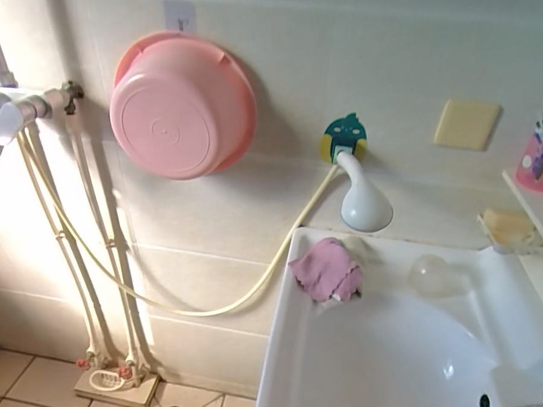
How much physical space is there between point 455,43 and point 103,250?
97.2cm

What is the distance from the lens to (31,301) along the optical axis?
132.4cm

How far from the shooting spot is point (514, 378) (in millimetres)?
617

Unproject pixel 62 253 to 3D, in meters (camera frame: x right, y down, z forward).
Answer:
(-0.632, 0.150, 1.126)

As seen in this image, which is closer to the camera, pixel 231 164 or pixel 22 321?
pixel 231 164

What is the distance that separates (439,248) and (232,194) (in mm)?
516

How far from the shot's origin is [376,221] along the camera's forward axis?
0.548 metres

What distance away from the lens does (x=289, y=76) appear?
97.6 centimetres

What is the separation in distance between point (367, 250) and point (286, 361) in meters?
0.303

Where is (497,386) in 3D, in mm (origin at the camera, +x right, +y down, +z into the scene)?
(374, 303, 615)

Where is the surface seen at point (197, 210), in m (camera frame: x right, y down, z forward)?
(-0.192, 0.018, 0.974)

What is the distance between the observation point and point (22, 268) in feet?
3.987

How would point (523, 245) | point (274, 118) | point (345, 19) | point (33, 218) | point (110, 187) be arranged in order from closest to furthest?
point (345, 19), point (523, 245), point (274, 118), point (110, 187), point (33, 218)

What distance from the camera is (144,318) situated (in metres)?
1.280

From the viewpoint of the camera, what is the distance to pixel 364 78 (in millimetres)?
708

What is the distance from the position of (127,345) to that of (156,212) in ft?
2.255

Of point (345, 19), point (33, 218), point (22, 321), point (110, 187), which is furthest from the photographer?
point (22, 321)

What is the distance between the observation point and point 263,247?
0.990 metres

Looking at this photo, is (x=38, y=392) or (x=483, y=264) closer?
(x=483, y=264)

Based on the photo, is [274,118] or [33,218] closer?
[274,118]

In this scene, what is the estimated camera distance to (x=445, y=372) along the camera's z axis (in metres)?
0.669

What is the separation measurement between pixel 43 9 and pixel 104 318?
3.336 ft

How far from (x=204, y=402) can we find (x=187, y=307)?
1.727 ft
